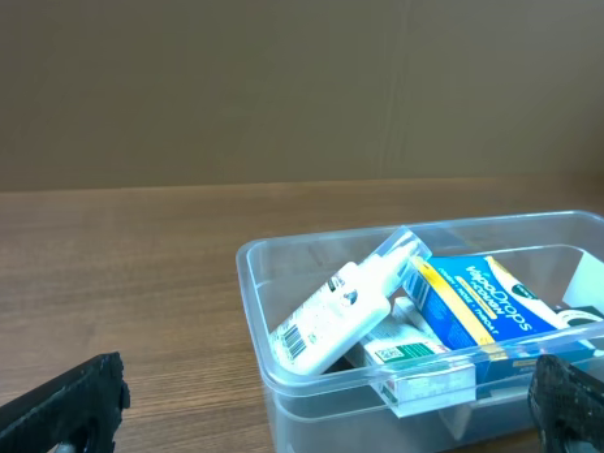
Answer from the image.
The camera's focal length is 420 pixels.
Prompt: From where this photo was taken, how far away is the point at [57, 154], in centimetres?
Response: about 55.6 cm

Prompt: Range to the point at [220, 413], in centimetres?
Response: about 29.0 cm

Prompt: How far off is the point at [538, 194] from whoever took this picture, in centimetres?
Response: about 63.5 cm

Prompt: Depth reading at the point at [285, 348], in centimetres?
Response: about 28.1 cm

Prompt: Give me the depth of the point at [106, 287]. (in centimetres)
Response: about 40.6 cm

Prompt: In three-dimensional space, how far apart are the point at [371, 31] and the point at [443, 327], in centimetres?
Response: about 41.4 cm

Prompt: distance camera the point at [443, 327]
(in centimetres)
Response: about 28.1 cm

